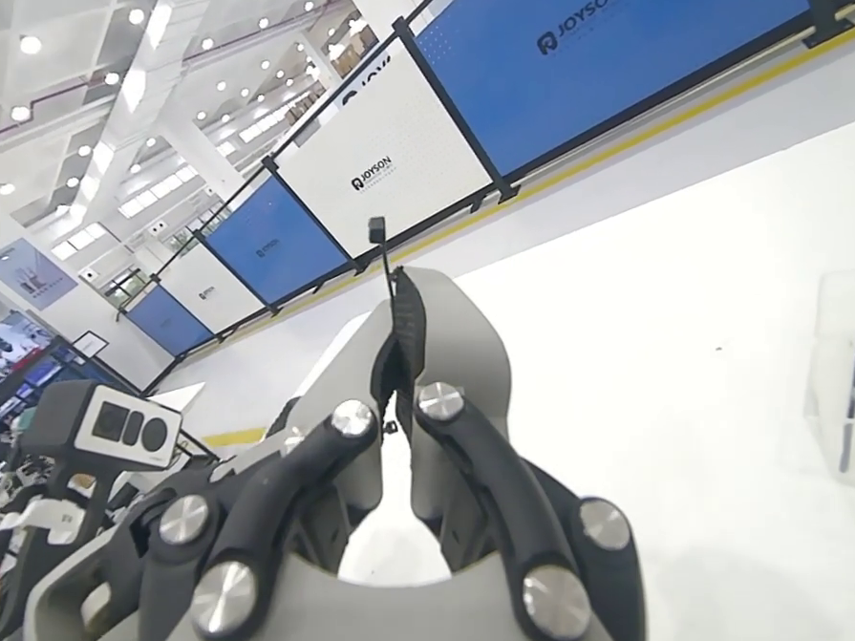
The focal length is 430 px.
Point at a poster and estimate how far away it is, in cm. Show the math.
Location: (22, 267)
Edges: (14, 291), (44, 254)
Apparent span = √((44 - 14)² + (291 - 254)²) = 48 px
True span ≈ 48.6 cm
Distance from the camera = focal length × true span / apparent span = 430 × 48.6 / 48 = 435.4 cm
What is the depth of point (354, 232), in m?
3.09
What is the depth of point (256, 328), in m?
3.83
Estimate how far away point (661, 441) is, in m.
0.25
